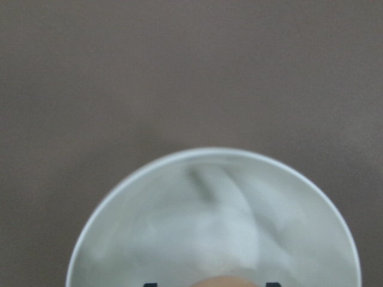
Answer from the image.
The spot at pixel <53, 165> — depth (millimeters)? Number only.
152
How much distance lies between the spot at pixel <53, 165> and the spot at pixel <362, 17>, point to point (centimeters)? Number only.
19
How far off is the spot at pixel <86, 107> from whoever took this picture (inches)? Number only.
6
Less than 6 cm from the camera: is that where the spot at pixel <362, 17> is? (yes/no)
no
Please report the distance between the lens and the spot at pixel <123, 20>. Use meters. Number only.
0.15
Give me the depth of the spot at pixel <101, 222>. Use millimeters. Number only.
146
